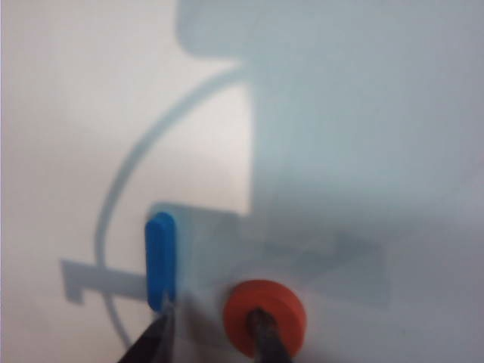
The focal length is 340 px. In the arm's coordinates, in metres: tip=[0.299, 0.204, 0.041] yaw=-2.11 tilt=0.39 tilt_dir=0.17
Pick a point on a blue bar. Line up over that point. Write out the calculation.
Blue bar: pixel (159, 259)
Going straight down, the gripper lands at: (218, 307)
Error right in the image ≈ -0.019 m
Error up in the image ≈ 0.012 m
Image right, in the arm's axes = (cos(yaw), sin(yaw)) = (cos(-2.11), sin(-2.11)) = (-0.513, -0.858)
Image up, in the arm's axes = (-sin(yaw), cos(yaw)) = (0.858, -0.513)
Move = error right × image right + error up × image up = -0.019 × (-0.513, -0.858) + 0.012 × (0.858, -0.513) = (0.020, 0.010) m
Goal = tip + move = (0.299, 0.204) + (0.020, 0.010) = (0.319, 0.214) m
Length of the move = √(0.020² + 0.010²) = 0.022 m
Lined up before moving (within 0.02 m)? 0.022 ≥ 0.02, so no
